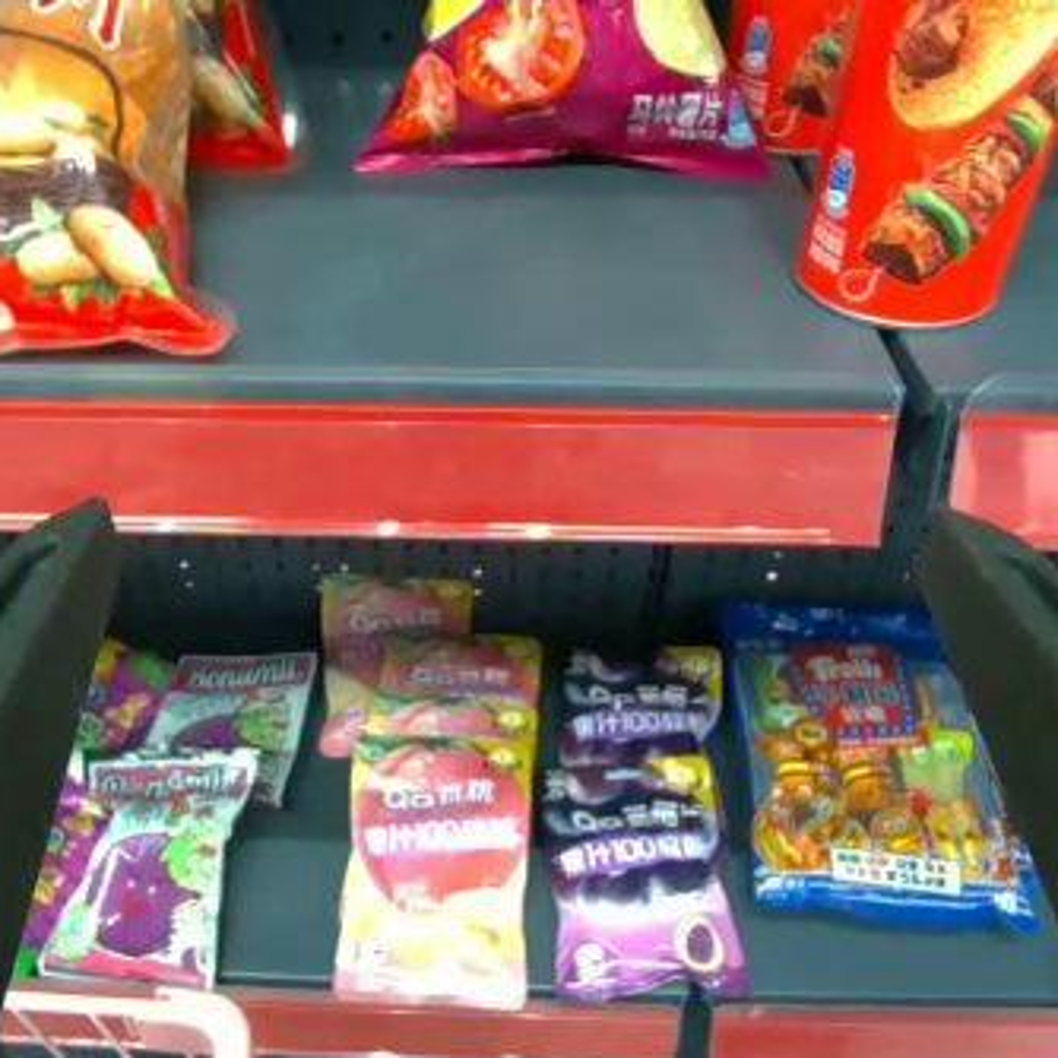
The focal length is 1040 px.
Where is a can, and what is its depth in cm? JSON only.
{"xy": [967, 64], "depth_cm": 28.1}
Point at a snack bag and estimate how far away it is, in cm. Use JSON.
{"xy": [546, 77], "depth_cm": 39.6}
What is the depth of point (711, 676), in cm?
71.8
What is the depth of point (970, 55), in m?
0.279
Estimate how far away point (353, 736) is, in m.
0.704
